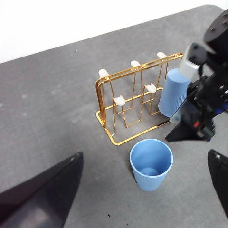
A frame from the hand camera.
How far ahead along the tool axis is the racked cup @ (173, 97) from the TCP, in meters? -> about 0.400 meters
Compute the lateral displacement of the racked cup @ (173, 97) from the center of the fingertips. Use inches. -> 2.7 inches right
